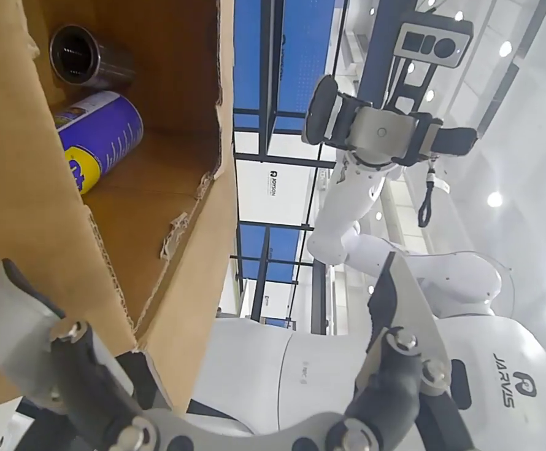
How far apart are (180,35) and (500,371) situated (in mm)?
565

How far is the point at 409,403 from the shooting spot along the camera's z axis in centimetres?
6.5

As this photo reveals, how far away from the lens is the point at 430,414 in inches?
2.98

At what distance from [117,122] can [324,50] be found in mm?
2991

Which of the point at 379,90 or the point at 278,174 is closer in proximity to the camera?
the point at 379,90

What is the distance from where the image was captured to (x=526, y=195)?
4251mm

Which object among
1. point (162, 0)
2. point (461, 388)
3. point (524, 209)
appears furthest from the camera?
point (524, 209)

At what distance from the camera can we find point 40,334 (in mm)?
69

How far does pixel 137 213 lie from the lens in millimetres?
256

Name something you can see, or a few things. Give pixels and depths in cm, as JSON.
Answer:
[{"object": "torso", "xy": [518, 356], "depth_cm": 41.4}]

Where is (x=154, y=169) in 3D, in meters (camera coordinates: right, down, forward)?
(-0.125, -0.059, 0.303)

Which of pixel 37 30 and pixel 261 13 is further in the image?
pixel 261 13

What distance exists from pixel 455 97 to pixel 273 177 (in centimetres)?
358.5

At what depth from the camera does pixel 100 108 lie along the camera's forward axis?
261 mm

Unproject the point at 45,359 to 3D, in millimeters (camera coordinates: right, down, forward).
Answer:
(-60, 36, 69)

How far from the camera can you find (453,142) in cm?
25.9

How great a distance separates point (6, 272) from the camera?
0.231 feet

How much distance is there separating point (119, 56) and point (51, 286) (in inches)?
10.97
